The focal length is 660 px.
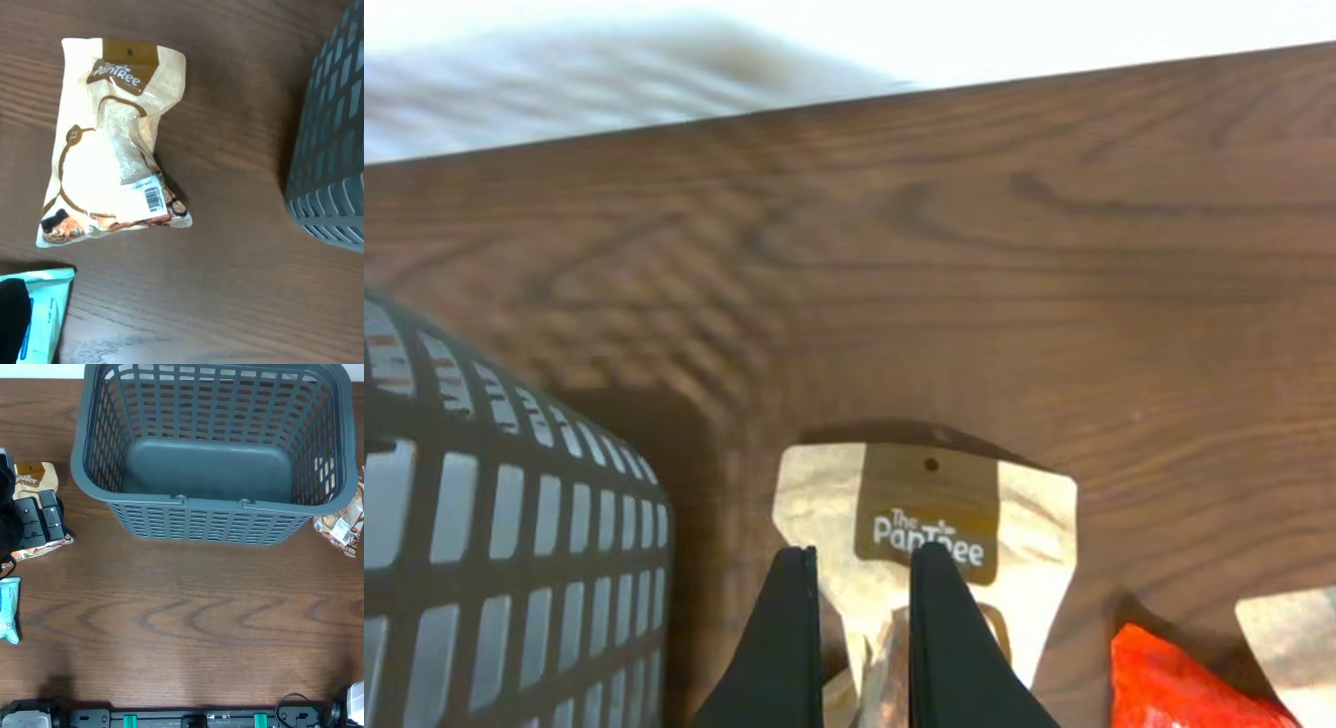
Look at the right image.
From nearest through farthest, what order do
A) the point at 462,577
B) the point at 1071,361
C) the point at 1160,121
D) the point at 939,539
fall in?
the point at 462,577, the point at 939,539, the point at 1071,361, the point at 1160,121

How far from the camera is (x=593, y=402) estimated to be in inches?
15.25

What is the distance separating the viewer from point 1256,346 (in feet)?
1.129

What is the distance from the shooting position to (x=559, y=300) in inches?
16.06

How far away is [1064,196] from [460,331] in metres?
0.376

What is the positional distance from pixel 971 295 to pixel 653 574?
8.67 inches

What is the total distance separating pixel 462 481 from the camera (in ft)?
0.530

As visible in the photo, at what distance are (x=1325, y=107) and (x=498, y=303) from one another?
1.676 ft

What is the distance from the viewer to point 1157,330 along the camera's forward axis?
354mm

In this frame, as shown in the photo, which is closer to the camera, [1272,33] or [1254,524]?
[1254,524]

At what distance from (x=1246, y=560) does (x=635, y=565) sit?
29.2 centimetres

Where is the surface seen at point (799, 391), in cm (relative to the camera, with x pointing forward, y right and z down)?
(37.3, -2.7, 1.5)

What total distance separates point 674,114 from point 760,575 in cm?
28.8

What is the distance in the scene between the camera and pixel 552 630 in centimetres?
20.6

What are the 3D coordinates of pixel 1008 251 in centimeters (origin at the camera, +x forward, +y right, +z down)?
(37.6, 9.2, -6.5)

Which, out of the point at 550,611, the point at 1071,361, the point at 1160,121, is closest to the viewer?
the point at 550,611

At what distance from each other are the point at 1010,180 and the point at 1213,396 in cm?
16.6

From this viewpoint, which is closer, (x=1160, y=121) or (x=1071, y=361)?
(x=1071, y=361)

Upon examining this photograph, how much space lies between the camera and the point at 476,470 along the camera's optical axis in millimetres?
168

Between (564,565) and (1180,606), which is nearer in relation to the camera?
(564,565)

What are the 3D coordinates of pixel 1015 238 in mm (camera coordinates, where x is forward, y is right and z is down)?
(378, 96, -74)

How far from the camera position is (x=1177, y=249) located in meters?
0.363

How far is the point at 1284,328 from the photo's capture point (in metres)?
0.344
